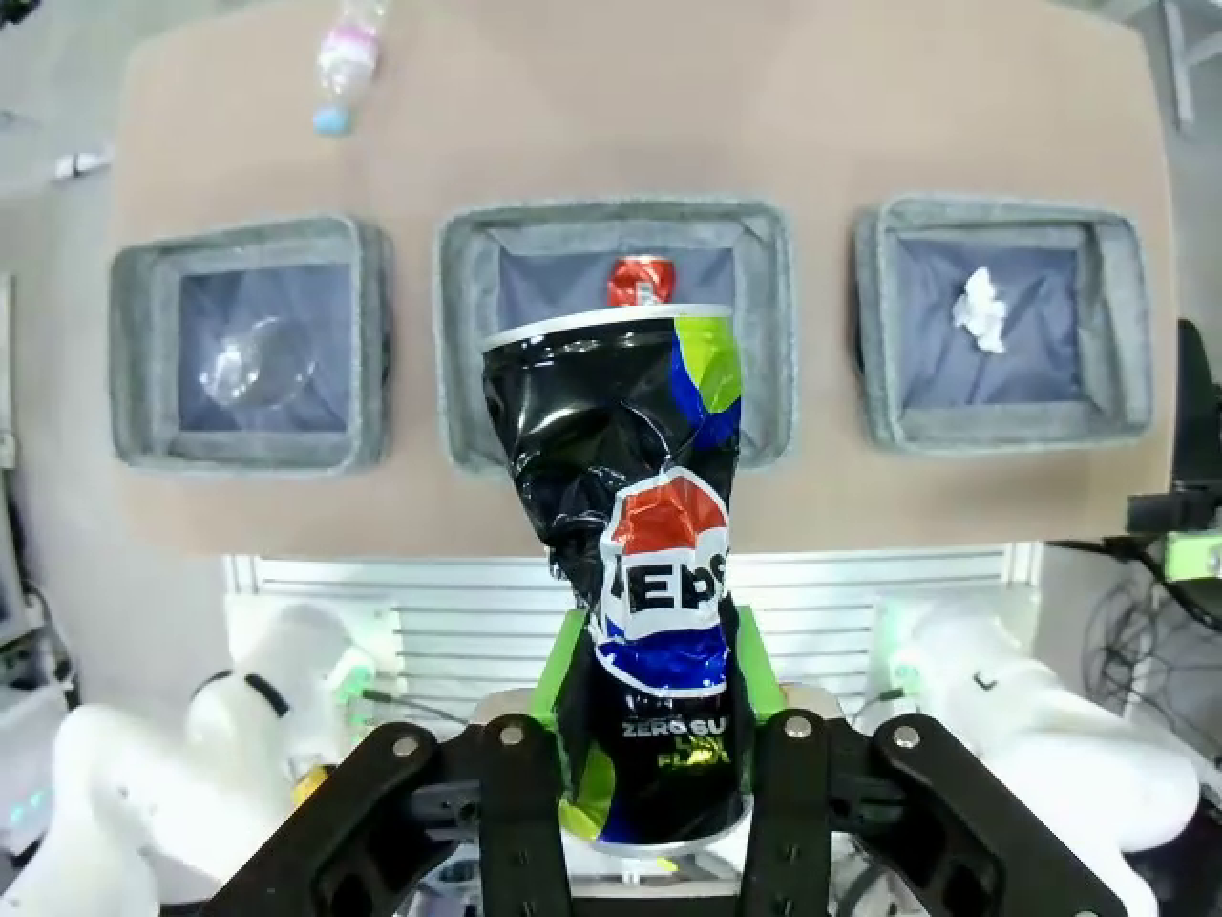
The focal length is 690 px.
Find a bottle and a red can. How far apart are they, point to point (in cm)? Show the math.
Bottle: at (350, 52), depth ≈ 52.0 cm
Red can: at (642, 277), depth ≈ 54.9 cm
Difference across the image ≈ 34.7 cm
Depth difference = 54.9 − 52.0 = 2.9 cm
Distance = √(difference across the image² + depth difference²) = √(34.7² + 2.9²) = 34.8 cm
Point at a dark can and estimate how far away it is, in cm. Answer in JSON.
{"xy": [613, 405], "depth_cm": 11.4}
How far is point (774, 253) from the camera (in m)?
0.541
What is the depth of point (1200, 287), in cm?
141.7
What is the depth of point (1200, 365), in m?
1.108
